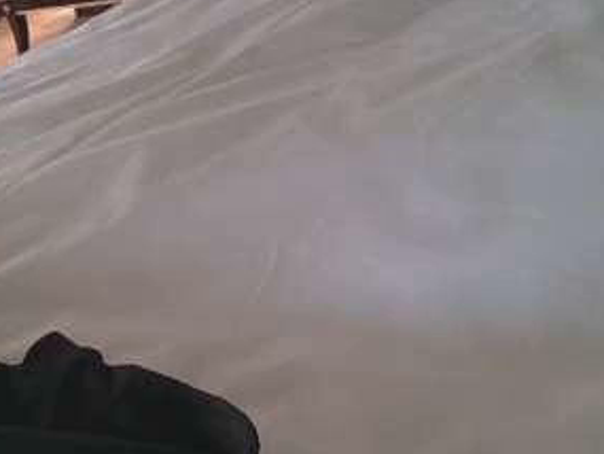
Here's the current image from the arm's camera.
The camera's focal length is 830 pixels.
the depth at the point at <507, 427>? Tell me briefly.
Maybe 24.0 centimeters.
I want to know how far the point at <569, 130> is from the camera. Tell me briefly.
The depth is 38.5 centimeters.
The point at <121, 121> and the point at <102, 293>: which of them is farther from the lens? Tell me briefly.
I'd go with the point at <121, 121>.
how far apart the point at <121, 121> and the point at <533, 293>
Tell me briefly.
About 29.6 centimeters apart.
need distance the point at <569, 130> to the point at <130, 64>
Tell me briefly.
I get 37.8 centimeters.
Checking: how far is the point at <130, 64> from my camera right now? Tell me briefly.
Estimated at 65.4 centimeters.
Can you tell how far the point at <533, 293> is from the camera? Tell me briefly.
Maybe 29.2 centimeters.
Find the depth of the point at <123, 111>. Tell me briefly.
The camera is 52.3 centimeters from the point at <123, 111>.
